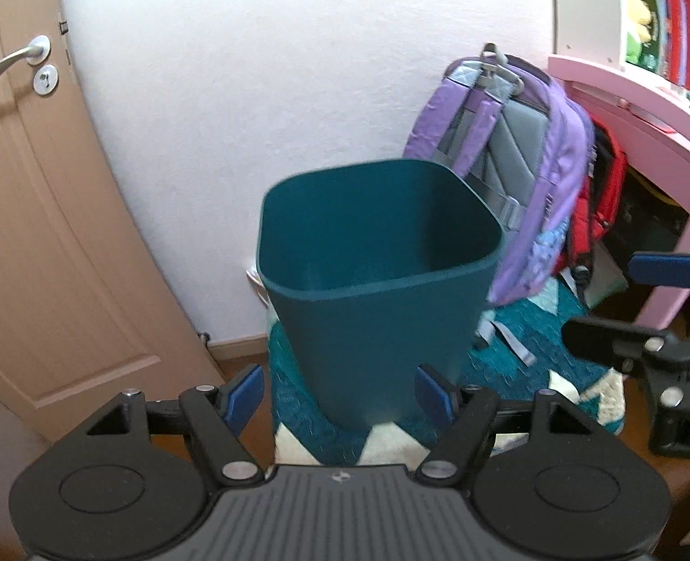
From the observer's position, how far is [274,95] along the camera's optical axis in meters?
0.555

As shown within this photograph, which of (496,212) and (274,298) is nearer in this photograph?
(274,298)

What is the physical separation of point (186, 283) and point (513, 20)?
38.43 inches

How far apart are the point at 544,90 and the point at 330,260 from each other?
1.284 ft

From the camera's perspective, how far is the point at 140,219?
25.65 inches

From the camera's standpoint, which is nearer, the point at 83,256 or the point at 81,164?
the point at 81,164

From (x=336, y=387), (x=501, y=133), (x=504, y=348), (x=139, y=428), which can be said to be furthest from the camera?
(x=504, y=348)

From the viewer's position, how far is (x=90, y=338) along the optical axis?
0.658 m

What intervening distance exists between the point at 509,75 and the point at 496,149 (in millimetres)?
117

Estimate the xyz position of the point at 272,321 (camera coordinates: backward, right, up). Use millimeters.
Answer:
(-615, -132, -74)

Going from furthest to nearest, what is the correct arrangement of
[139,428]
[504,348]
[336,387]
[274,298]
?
[504,348], [336,387], [274,298], [139,428]

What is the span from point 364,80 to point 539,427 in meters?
0.645

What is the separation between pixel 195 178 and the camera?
0.628 metres

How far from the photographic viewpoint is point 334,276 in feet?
1.680

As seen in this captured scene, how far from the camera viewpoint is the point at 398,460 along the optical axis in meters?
0.413

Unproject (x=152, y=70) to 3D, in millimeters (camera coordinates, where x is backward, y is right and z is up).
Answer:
(-460, -345, 382)

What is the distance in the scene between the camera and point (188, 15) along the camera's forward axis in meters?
0.411

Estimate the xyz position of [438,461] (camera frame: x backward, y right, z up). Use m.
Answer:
(-0.062, 0.020, -0.037)

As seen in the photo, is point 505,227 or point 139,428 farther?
point 505,227

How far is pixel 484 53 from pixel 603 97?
0.285 meters

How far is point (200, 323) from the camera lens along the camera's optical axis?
0.897m

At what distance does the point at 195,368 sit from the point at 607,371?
970mm

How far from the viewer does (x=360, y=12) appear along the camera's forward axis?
472 millimetres
